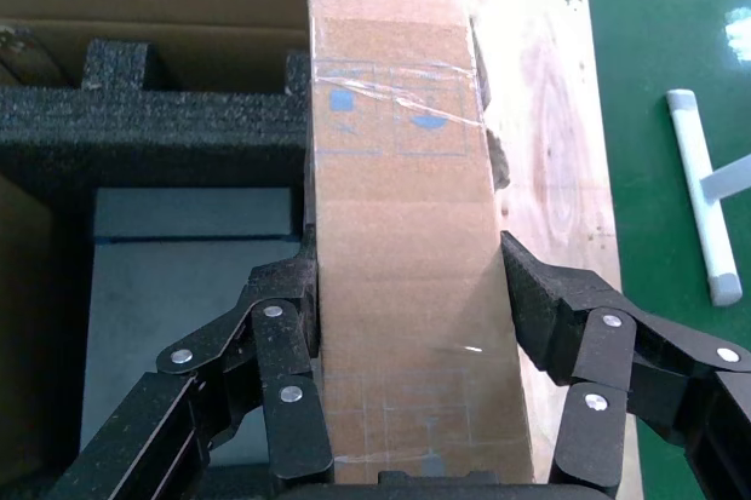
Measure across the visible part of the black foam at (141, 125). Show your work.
Actual span ≈ 10.6 cm
Endpoints: (141, 44), (141, 187)
Apparent span = 187 - 44 = 143 px
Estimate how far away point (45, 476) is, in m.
0.408
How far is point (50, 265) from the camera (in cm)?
45.2
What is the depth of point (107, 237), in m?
0.419
